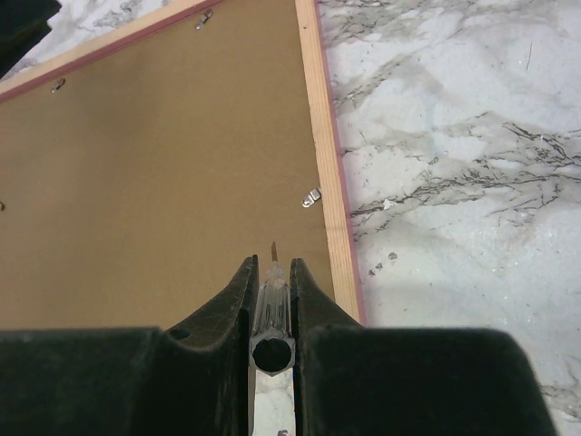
Query: When you look at this photo, can you tell me which of the two, the point at (339, 50) or the point at (508, 252), is positioned farther away from the camera that took it? Tell me briefly.
Result: Probably the point at (339, 50).
Query: The point at (467, 296) is how far from the camera, in cm? Tell me briefly.
Result: The camera is 23.1 cm from the point at (467, 296).
Query: What depth does the camera see the point at (104, 64) at, in cm? Tell me briefly.
Result: The depth is 37.7 cm.
